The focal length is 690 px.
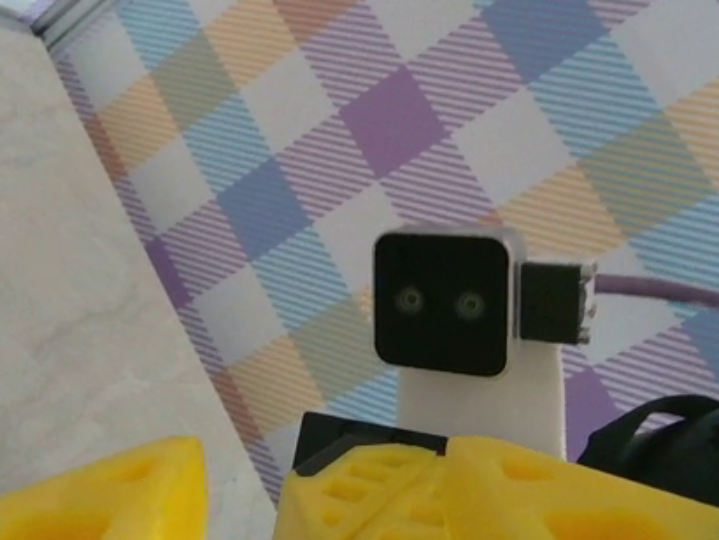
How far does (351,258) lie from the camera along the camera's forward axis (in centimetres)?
74.2

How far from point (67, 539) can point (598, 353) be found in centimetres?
65.9

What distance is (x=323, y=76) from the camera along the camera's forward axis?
73.4 centimetres

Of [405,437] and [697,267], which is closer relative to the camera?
[405,437]

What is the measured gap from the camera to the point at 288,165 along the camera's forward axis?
75.5 cm

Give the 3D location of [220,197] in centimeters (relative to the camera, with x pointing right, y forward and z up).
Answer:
(-16.1, 78.3, 8.4)

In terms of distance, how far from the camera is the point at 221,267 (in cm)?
78.9

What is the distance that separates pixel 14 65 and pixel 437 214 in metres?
0.477

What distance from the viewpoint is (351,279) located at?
74.4cm

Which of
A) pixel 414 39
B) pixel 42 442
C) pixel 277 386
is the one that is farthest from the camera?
pixel 277 386

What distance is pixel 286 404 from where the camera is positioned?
0.778 m

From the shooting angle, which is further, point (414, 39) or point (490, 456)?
point (414, 39)

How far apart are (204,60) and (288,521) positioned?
71.1cm

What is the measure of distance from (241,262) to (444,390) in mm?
592

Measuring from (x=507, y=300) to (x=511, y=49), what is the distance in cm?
53.8

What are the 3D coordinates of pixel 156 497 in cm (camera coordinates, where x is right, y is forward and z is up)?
(-2.1, 7.3, -2.4)

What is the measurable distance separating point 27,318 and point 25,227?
3.78 inches

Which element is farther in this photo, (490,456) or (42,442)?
(42,442)

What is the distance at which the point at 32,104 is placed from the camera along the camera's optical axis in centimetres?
69.5

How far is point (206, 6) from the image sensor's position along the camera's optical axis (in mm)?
769

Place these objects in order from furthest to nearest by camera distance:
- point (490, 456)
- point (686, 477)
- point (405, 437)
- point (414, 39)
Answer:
1. point (414, 39)
2. point (686, 477)
3. point (405, 437)
4. point (490, 456)

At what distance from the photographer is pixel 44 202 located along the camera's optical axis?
63.7cm

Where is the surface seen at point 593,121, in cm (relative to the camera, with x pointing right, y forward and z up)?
(22.2, 65.7, 14.2)
